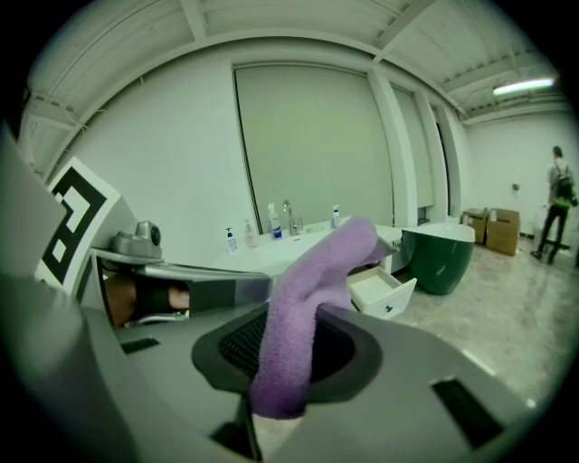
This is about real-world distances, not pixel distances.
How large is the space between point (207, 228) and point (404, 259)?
196.3cm

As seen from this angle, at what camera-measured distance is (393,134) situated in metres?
1.102

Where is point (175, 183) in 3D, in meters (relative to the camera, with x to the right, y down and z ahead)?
(-0.839, -0.364, 0.791)

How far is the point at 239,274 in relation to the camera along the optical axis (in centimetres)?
10.0

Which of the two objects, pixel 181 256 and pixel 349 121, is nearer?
pixel 181 256

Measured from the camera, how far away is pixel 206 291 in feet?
0.239

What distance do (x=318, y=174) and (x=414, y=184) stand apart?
114.9 cm

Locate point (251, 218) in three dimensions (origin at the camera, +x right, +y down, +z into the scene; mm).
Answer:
(-274, -102, 934)

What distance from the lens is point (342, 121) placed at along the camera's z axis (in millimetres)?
1084

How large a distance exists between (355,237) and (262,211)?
3.511 ft

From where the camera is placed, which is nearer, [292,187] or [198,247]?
[198,247]

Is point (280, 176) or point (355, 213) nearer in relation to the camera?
point (280, 176)

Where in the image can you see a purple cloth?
(307, 298)

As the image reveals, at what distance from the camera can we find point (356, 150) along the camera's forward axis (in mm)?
1172

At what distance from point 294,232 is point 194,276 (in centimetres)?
87.6

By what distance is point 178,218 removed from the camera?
0.841m

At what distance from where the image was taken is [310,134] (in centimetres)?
106.2

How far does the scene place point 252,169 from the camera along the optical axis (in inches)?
40.81
